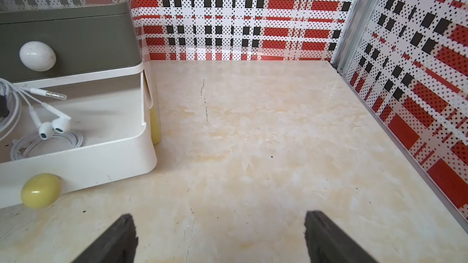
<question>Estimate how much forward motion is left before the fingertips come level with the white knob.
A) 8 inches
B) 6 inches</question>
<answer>B</answer>
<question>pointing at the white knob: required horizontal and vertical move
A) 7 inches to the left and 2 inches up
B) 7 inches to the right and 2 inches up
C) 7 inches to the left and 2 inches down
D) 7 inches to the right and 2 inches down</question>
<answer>A</answer>
